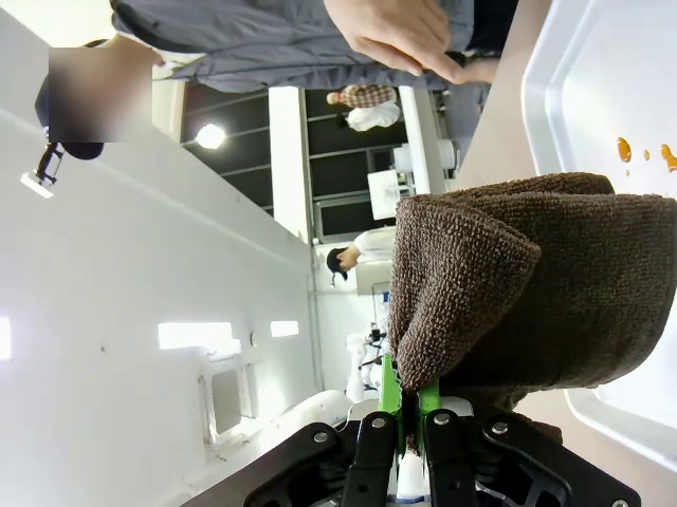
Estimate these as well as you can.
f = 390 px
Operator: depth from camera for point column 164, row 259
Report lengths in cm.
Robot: Somewhere near 252.6 cm.
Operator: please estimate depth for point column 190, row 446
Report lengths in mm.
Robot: Maybe 2432 mm.
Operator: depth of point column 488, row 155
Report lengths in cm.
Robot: Maybe 63.4 cm.
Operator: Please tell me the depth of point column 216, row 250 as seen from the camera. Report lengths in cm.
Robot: Somewhere near 330.4 cm.
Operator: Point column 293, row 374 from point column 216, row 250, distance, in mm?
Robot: approx 2147 mm
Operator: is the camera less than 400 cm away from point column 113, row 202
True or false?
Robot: true
